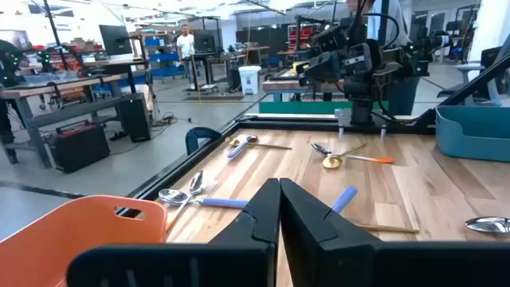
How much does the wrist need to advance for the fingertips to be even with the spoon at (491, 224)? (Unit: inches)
About 7.3 in
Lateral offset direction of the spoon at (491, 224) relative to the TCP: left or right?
Right
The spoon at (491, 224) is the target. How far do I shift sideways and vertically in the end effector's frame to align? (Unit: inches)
Right by 11.7 in, then down by 6.2 in
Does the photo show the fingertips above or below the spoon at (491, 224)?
Above
